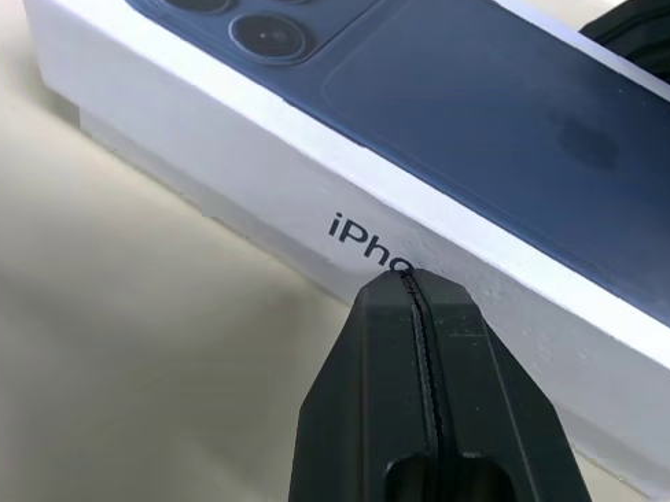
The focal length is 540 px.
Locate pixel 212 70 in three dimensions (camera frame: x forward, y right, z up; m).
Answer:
(0.097, -0.022, 0.032)

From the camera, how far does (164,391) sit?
102 mm

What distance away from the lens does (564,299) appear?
0.286 feet

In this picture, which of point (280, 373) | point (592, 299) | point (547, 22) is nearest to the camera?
point (592, 299)

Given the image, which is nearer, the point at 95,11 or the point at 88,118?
the point at 95,11

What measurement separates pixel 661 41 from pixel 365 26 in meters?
0.09

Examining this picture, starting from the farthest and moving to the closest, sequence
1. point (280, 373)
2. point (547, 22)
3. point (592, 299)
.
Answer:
point (547, 22) → point (280, 373) → point (592, 299)

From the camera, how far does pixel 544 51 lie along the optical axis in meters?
0.14

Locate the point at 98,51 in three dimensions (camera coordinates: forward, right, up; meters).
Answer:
(0.101, -0.044, 0.037)

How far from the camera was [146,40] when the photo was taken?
0.318ft

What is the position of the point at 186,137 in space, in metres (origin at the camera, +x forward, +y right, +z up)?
(0.106, -0.029, 0.022)

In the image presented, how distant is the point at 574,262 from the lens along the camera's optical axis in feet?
0.31

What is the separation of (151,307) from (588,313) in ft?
0.27

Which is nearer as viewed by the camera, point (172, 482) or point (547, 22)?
point (172, 482)

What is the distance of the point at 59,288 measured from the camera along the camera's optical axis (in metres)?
0.11

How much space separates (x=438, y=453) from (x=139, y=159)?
9.6cm

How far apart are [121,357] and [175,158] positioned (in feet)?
0.14

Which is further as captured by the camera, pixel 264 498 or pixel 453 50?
pixel 453 50

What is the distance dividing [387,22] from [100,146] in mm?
72

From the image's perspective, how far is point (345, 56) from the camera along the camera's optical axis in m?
0.11

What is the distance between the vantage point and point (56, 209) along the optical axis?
0.381 ft

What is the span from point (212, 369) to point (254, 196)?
3.5 centimetres

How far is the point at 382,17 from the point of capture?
0.12 meters
